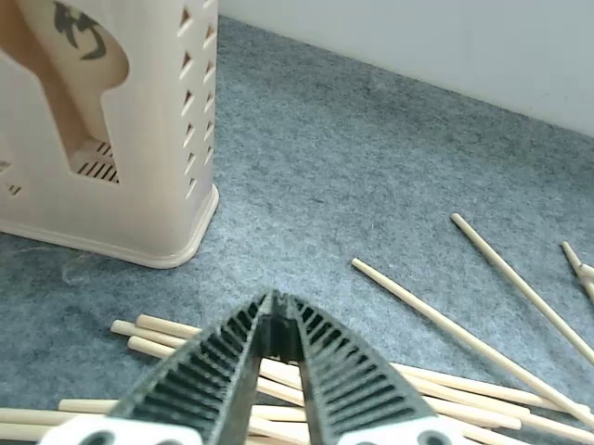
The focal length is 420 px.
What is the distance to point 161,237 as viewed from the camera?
210 mm

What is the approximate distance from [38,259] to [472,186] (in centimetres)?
28.8

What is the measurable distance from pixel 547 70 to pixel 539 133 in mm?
58

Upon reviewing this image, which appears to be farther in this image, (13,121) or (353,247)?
(353,247)

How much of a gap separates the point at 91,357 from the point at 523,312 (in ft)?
0.76

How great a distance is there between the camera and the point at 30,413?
0.16 m

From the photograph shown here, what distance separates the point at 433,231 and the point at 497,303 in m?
0.06

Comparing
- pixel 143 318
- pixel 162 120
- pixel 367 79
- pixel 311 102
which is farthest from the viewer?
pixel 367 79

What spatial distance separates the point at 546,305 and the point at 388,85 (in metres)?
0.25

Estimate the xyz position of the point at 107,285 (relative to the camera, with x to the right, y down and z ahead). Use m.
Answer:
(-0.101, 0.031, 0.211)

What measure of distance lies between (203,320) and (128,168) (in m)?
0.08

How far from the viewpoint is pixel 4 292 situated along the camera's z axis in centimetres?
19.9

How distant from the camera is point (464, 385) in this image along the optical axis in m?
0.20

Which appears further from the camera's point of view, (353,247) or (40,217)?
(353,247)

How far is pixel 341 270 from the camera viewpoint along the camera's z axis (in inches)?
9.60

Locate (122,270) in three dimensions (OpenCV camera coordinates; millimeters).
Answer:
(-97, 25, 219)

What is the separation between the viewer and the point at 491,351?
0.709 feet

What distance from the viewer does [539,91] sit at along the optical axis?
40.0 centimetres

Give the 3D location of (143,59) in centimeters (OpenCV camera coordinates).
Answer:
(-5.4, -5.4, 13.8)

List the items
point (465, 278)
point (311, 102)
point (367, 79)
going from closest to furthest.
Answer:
point (465, 278), point (311, 102), point (367, 79)

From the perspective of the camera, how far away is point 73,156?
18.0cm

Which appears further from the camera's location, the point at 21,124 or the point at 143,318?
the point at 143,318

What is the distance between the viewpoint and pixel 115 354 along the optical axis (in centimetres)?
18.9
